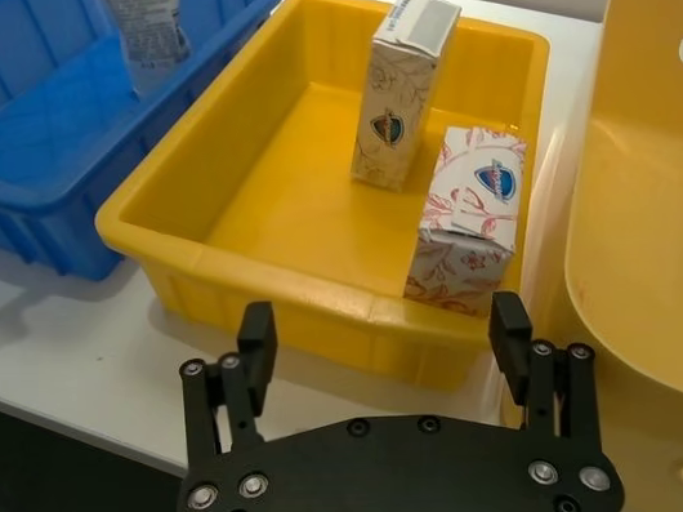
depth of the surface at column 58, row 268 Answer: about 27.4 cm
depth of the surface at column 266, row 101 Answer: about 32.2 cm
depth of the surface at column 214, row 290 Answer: about 22.4 cm
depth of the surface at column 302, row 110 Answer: about 36.5 cm
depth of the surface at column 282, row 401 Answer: about 23.8 cm
